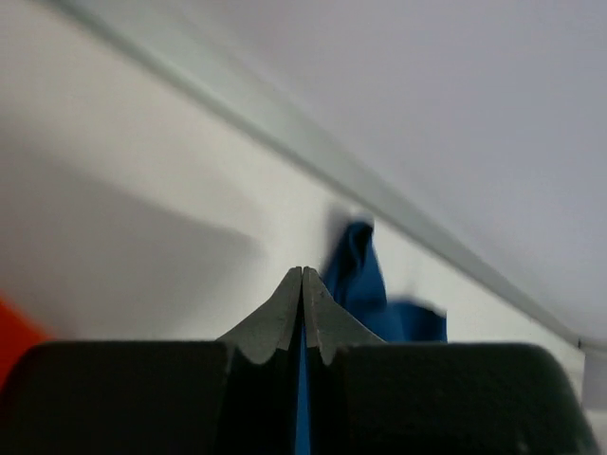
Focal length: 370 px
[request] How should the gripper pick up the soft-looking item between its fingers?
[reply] Pinch a raised fold gently.
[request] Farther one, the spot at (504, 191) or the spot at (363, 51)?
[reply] The spot at (504, 191) is the more distant one.
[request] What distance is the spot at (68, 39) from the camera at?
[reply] About 11.5 cm from the camera.
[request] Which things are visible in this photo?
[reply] The photo shows two black gripper fingers, a dark blue item that resembles fabric, a pale surface with a grey strip across it, and a red-orange patch at the left edge.
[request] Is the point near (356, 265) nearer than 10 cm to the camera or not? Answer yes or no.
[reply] no
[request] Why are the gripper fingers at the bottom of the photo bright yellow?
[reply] The gripper fingers are not yellow; they are black.
